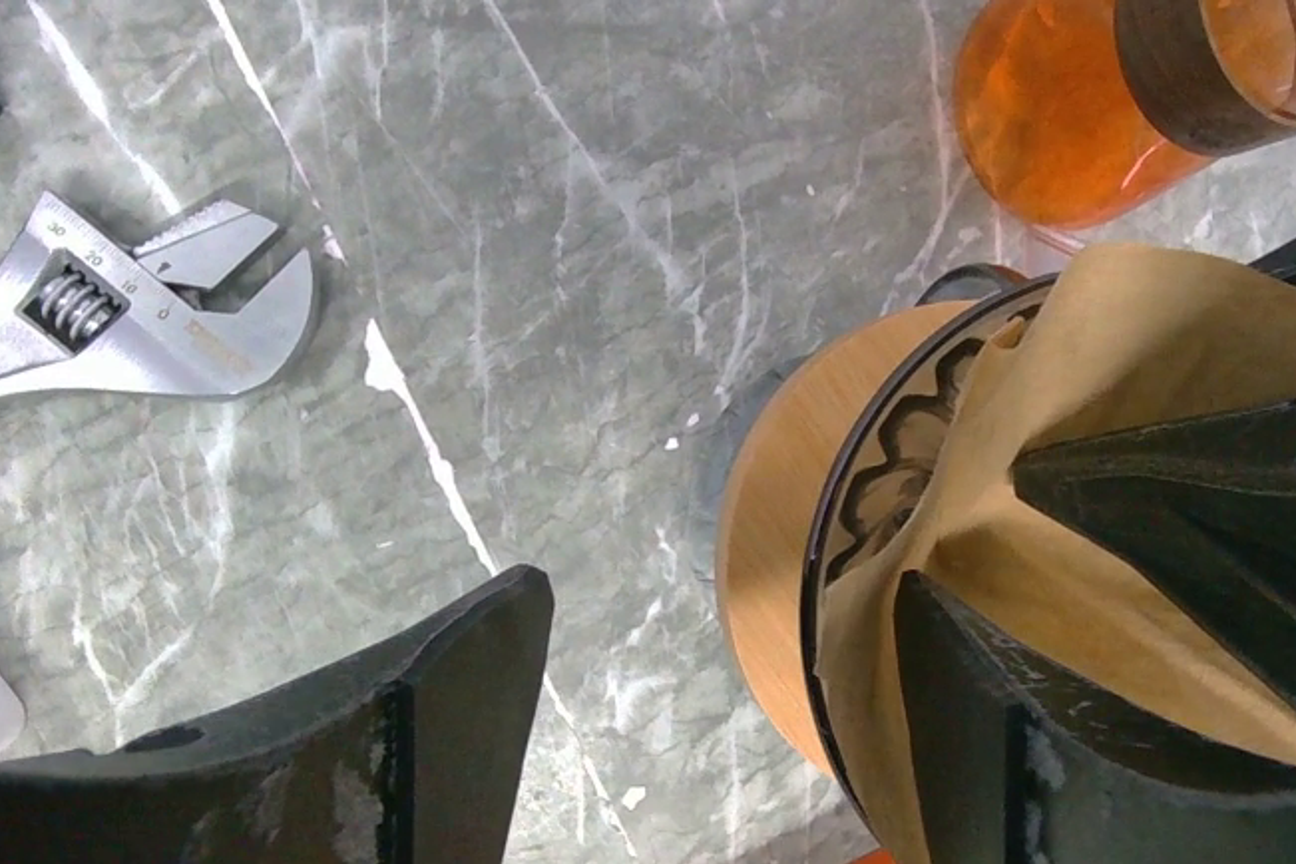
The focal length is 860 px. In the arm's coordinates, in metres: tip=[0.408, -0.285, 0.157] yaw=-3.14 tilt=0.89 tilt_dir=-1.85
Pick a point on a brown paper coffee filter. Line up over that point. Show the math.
Brown paper coffee filter: pixel (1169, 337)
Where the gripper would land: (600, 516)
Offset right in the image ≈ 0.053 m
Offset up in the image ≈ 0.040 m
Image right, in the arm's axes = (cos(yaw), sin(yaw)) = (cos(-3.14), sin(-3.14)) = (-1.000, -0.002)
Image up, in the arm's axes = (-sin(yaw), cos(yaw)) = (0.002, -1.000)
Move = offset right × image right + offset up × image up = 0.053 × (-1.000, -0.002) + 0.040 × (0.002, -1.000) = (-0.053, -0.040) m
Goal = tip + move = (0.408, -0.285) + (-0.053, -0.040) = (0.355, -0.325) m
Distance to move = √((-0.053)² + (-0.040)²) = 0.066 m
Lined up to begin with (within 0.02 m)? 0.066 ≥ 0.02, so no
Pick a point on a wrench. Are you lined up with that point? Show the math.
Wrench: pixel (78, 319)
Where the gripper would land: (600, 516)
Offset right in the image ≈ -0.139 m
Offset up in the image ≈ 0.054 m
Image right, in the arm's axes = (cos(yaw), sin(yaw)) = (cos(-3.14), sin(-3.14)) = (-1.000, -0.002)
Image up, in the arm's axes = (-sin(yaw), cos(yaw)) = (0.002, -1.000)
Move = offset right × image right + offset up × image up = -0.139 × (-1.000, -0.002) + 0.054 × (0.002, -1.000) = (0.139, -0.054) m
Goal = tip + move = (0.408, -0.285) + (0.139, -0.054) = (0.547, -0.339) m
Distance to move = √(0.139² + (-0.054)²) = 0.149 m
Lined up (within 0.02 m)? 0.149 ≥ 0.02, so no
